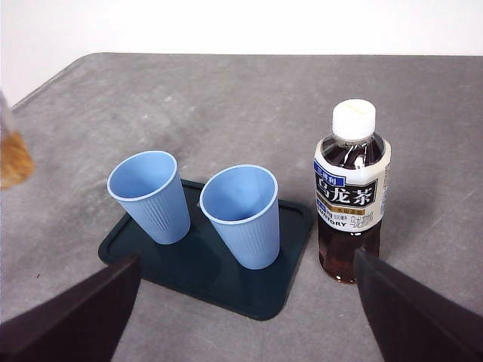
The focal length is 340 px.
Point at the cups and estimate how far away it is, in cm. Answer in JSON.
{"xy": [149, 194], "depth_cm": 37.4}
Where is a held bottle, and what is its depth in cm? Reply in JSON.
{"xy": [11, 154], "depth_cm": 33.2}
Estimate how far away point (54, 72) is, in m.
0.978
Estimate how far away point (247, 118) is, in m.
0.625
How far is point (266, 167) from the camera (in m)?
0.528
